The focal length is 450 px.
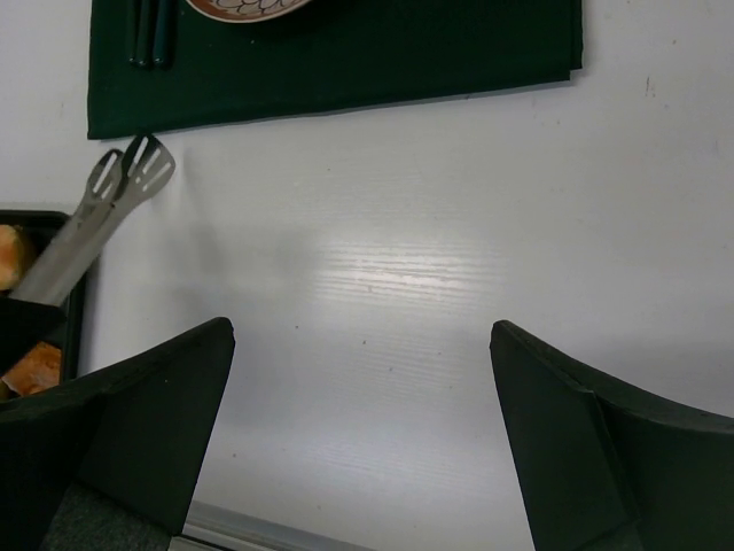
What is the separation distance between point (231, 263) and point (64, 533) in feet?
1.096

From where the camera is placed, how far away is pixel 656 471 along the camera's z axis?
0.061 m

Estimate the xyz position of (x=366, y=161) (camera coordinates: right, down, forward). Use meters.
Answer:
(-0.009, -0.087, 0.355)

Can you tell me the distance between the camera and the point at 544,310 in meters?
0.304

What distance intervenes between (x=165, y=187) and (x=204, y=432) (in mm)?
359

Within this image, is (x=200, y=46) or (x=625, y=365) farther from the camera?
(x=200, y=46)

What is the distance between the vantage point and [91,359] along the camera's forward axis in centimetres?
44.8

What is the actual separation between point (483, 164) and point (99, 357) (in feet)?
1.337

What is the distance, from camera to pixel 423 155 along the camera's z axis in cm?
33.9

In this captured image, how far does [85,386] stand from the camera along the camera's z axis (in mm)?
88

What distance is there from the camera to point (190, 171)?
416mm

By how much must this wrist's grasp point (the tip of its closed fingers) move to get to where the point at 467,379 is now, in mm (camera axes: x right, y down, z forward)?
(70, 57, 170)

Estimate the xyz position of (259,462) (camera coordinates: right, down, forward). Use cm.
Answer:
(-9.8, 15.8, 37.4)

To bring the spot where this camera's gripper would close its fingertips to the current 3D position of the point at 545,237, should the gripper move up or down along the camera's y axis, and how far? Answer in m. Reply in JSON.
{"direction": "up", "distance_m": 0.043}

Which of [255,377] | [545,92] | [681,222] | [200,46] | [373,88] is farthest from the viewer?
[200,46]

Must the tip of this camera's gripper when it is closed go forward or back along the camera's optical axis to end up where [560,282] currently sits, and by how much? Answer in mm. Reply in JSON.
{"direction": "forward", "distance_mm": 152}

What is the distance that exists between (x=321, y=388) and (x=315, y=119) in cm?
21.9

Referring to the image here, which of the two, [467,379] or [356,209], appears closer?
[467,379]

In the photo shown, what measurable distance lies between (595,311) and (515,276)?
5.6 cm

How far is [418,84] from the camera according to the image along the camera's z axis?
1.097ft

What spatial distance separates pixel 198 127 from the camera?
0.415 meters

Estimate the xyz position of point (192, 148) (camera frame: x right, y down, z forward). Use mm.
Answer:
(-172, -115, 417)

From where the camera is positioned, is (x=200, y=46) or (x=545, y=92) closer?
(x=545, y=92)

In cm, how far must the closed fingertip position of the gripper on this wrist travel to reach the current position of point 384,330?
19.5

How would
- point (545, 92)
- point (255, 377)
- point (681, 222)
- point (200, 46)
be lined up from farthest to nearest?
point (200, 46) → point (255, 377) → point (545, 92) → point (681, 222)

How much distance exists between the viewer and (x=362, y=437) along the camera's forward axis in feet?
1.128

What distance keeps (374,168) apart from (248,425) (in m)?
0.238
